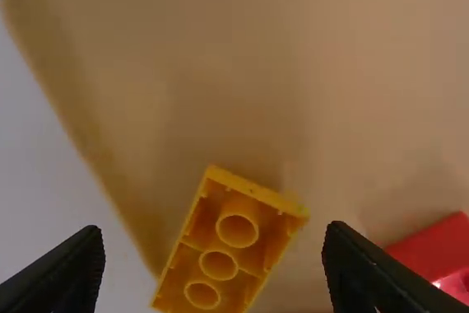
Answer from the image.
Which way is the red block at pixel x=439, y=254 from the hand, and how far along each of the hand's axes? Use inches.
2.8 inches right, 0.3 inches down and 0.1 inches forward
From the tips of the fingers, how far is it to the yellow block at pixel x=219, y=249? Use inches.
0.4 inches
